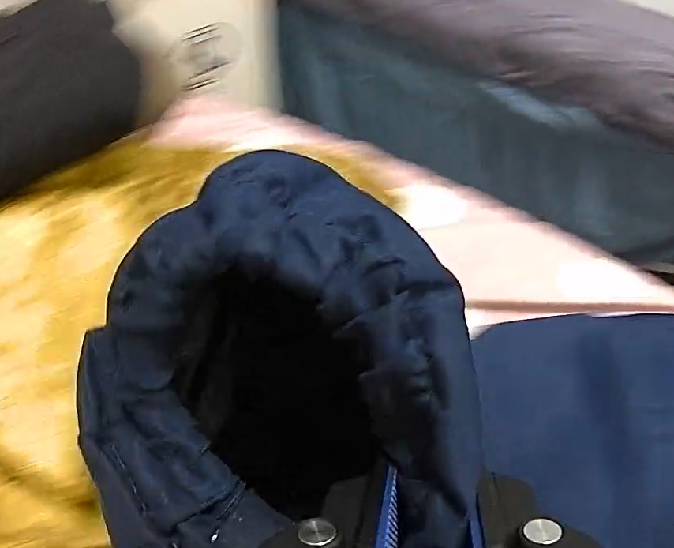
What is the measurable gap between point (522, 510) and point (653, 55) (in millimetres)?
964

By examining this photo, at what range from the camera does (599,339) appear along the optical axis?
0.313m

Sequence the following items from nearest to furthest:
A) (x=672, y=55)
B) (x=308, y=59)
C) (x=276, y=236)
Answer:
(x=276, y=236) → (x=672, y=55) → (x=308, y=59)

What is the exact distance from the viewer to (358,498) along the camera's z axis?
0.085 m

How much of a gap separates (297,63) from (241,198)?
4.548 feet

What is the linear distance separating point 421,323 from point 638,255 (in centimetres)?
94.6

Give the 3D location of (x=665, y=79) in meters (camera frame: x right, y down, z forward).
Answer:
(0.538, -0.352, 0.636)

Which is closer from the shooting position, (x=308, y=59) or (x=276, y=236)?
(x=276, y=236)

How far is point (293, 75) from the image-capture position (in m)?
1.389

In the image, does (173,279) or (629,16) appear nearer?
(173,279)

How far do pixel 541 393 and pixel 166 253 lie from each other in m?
0.269

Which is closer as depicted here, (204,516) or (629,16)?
(204,516)

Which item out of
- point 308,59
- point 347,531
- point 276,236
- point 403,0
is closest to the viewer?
point 347,531

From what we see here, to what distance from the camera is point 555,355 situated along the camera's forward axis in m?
0.311

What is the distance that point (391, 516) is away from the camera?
0.082 m

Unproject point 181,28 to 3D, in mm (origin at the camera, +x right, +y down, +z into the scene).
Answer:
(-334, -490, 850)

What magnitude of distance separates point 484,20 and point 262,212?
96.9 cm

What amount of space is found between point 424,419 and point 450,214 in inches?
16.77

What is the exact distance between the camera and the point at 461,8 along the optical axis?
92.4 centimetres

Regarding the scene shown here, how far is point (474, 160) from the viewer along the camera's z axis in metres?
1.052

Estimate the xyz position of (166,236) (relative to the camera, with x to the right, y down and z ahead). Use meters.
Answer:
(-0.041, -0.009, 0.110)

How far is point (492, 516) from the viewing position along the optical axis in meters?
0.076

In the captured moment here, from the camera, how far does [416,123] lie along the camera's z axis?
44.69 inches
